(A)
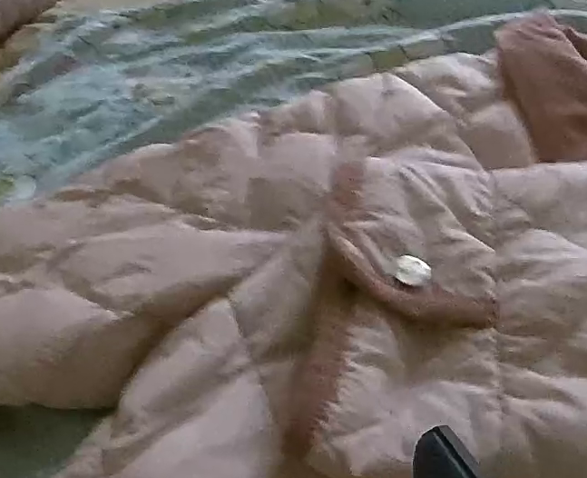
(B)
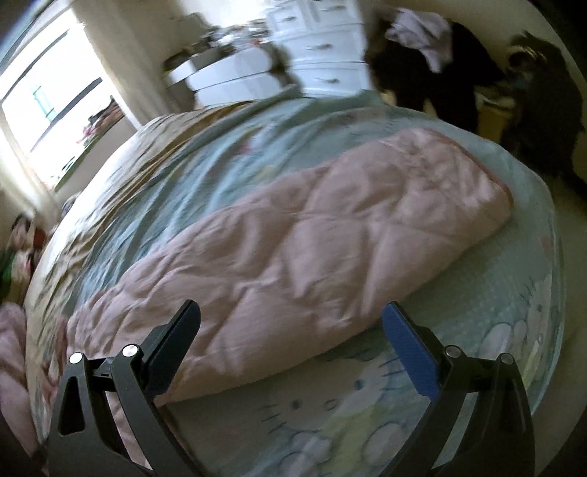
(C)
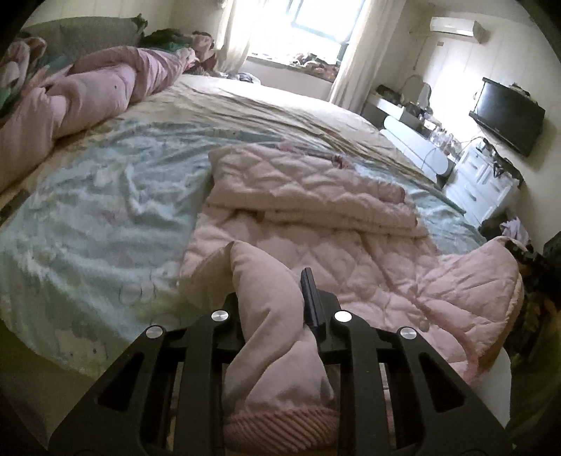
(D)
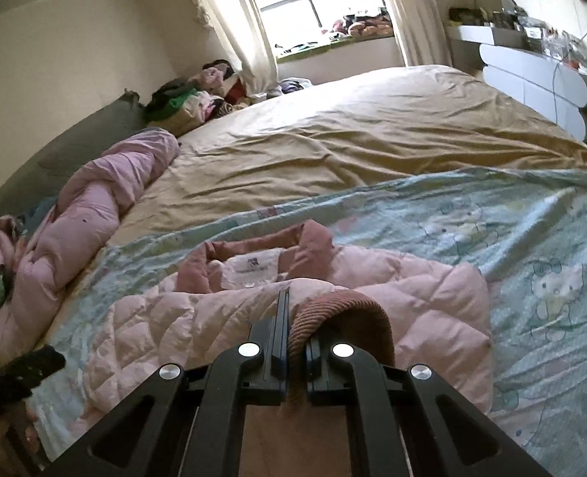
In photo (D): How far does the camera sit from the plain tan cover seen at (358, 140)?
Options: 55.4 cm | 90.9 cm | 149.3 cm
55.4 cm
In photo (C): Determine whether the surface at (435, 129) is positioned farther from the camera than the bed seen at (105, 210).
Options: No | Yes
Yes
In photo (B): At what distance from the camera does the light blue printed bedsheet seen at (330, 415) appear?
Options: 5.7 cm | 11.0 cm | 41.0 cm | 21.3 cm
11.0 cm
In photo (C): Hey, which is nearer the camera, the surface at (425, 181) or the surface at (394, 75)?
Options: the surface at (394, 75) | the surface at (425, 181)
the surface at (425, 181)
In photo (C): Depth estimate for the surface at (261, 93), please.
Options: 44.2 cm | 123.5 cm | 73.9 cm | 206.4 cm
123.5 cm
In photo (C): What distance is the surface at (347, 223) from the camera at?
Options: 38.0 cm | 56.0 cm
38.0 cm
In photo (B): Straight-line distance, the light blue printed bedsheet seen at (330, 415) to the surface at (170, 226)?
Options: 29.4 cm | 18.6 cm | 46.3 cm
29.4 cm
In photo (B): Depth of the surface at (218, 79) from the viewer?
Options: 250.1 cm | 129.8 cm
129.8 cm
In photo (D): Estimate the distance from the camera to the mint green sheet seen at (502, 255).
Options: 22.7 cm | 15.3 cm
22.7 cm
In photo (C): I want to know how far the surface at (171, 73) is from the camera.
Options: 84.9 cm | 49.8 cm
84.9 cm
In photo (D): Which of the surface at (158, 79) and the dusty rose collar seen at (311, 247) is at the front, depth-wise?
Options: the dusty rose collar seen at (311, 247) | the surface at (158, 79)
the dusty rose collar seen at (311, 247)
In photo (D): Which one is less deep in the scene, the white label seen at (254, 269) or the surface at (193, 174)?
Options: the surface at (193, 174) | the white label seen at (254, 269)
the white label seen at (254, 269)
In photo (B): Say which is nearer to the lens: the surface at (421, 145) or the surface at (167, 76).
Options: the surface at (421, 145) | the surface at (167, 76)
the surface at (421, 145)
